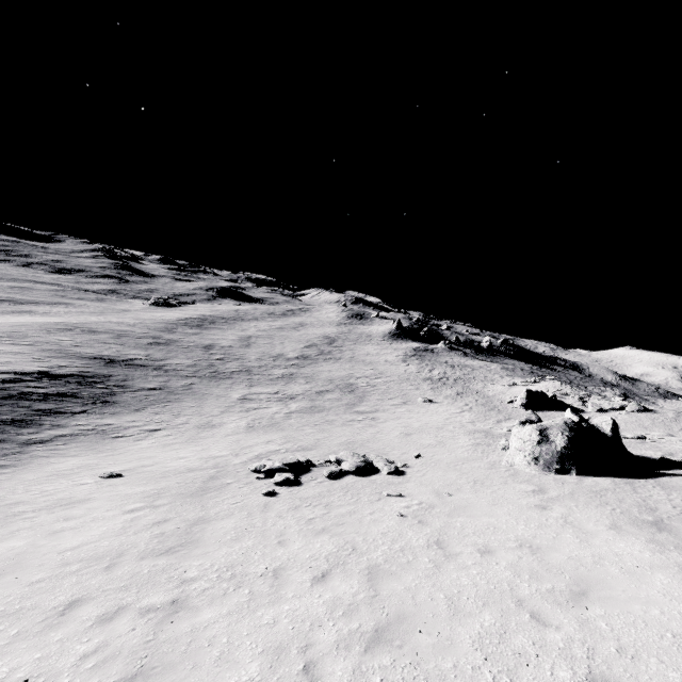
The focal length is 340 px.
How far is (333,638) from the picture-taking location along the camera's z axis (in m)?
5.91

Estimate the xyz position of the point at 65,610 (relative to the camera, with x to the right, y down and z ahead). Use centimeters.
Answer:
(-561, 548, 694)

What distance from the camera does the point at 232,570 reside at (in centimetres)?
815

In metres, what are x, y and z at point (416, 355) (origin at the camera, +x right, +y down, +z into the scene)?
(15.79, 3.02, 71.69)

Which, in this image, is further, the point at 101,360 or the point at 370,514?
the point at 101,360

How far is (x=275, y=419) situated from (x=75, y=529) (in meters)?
17.9

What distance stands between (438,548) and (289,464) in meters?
8.36

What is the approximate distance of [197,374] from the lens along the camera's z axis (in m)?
39.7

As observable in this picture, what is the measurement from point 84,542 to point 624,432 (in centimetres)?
3439

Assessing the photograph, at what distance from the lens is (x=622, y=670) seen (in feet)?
16.8

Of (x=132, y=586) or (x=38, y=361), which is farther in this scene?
(x=38, y=361)

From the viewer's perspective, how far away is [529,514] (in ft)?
35.1

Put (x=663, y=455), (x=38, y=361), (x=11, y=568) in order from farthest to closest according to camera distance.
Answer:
1. (x=38, y=361)
2. (x=663, y=455)
3. (x=11, y=568)

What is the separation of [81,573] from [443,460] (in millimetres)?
14636

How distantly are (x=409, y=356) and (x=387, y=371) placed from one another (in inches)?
617

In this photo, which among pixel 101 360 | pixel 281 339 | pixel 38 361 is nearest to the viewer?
pixel 38 361

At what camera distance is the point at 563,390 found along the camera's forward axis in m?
40.6

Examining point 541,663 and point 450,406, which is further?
point 450,406

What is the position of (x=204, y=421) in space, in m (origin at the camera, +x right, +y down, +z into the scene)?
(-10.47, 6.15, 26.08)

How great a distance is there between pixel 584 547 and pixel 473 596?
3855mm

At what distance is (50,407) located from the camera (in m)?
23.0

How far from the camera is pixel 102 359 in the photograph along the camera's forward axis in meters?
36.9

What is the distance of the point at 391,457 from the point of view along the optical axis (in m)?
18.1
